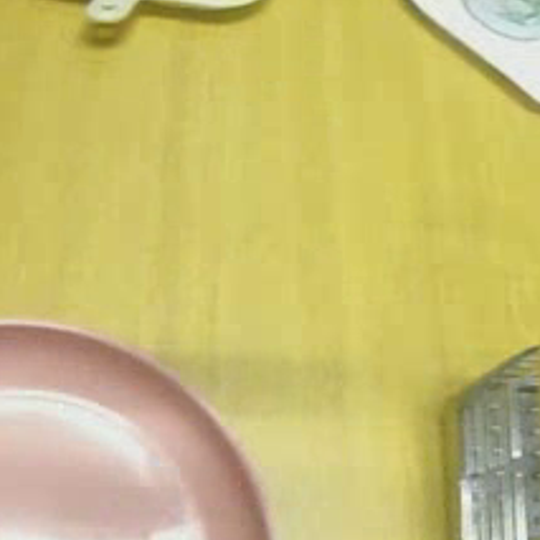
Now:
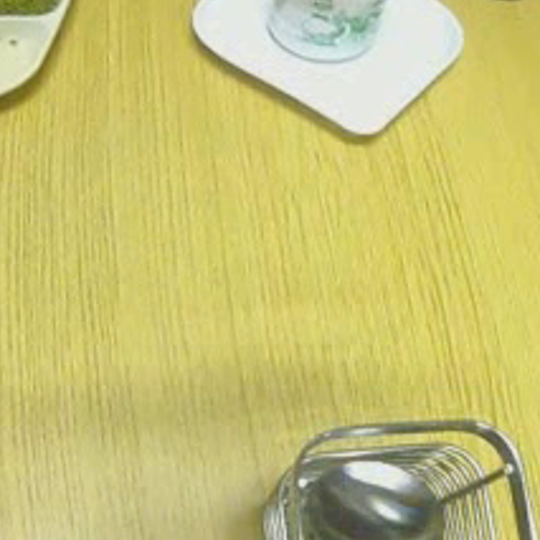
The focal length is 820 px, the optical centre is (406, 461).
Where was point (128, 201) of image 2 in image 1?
[344, 123]
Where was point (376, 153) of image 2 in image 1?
out of view
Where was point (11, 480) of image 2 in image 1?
[222, 345]
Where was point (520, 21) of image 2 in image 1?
out of view
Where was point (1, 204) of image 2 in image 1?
[228, 102]
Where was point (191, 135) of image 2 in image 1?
[399, 78]
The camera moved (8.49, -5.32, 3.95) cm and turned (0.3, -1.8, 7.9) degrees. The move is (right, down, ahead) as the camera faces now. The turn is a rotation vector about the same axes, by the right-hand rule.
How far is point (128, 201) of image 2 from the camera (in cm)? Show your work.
Match in image 1: (344, 123)
Lens distortion: too large to triangulate
Depth by eye ~ 35.5 cm
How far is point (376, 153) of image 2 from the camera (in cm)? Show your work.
Match in image 1: out of view, so can't triangulate
Depth by eye ~ 40.8 cm
